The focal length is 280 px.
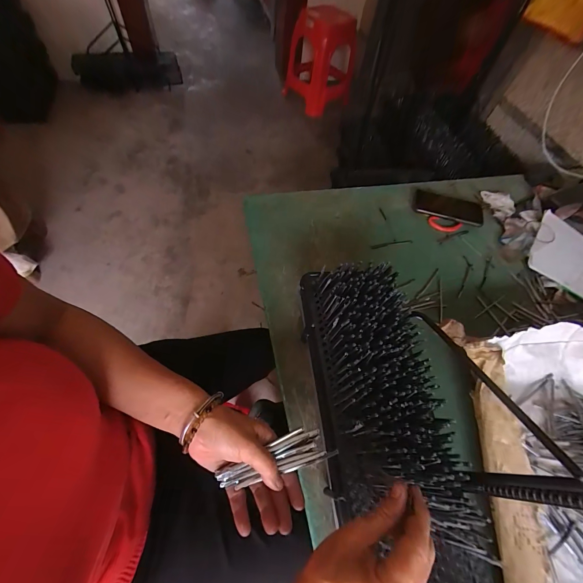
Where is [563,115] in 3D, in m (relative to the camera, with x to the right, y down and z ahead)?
(0.913, -0.591, 0.940)

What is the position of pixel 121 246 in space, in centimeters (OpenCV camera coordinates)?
(-84.4, -22.2, 138.9)

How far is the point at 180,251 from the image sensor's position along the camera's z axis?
136.4cm

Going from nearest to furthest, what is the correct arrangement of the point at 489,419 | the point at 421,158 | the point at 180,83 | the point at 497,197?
the point at 489,419, the point at 497,197, the point at 421,158, the point at 180,83

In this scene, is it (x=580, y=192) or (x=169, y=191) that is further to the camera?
(x=169, y=191)

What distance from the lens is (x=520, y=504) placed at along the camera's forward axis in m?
0.352

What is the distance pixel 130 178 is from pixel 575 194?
71.49 inches

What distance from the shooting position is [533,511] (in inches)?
13.71

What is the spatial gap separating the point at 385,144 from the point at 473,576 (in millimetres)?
1396

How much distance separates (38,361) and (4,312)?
4.9cm

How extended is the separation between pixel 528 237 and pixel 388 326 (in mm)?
514

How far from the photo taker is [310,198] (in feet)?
2.197

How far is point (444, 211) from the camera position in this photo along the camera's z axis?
2.228ft

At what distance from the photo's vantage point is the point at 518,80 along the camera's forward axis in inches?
41.28

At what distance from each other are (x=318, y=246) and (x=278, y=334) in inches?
8.80

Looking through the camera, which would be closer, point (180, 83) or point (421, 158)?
point (421, 158)

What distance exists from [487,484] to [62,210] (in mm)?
1846

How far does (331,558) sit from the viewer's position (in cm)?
22.1

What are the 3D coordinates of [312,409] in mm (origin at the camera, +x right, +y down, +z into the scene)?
(33, 182, 433)

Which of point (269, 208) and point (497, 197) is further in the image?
point (497, 197)

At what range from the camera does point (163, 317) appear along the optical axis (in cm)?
114.6

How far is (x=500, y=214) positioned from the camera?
70.5 centimetres

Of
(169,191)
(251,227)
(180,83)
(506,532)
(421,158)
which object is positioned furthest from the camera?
(180,83)
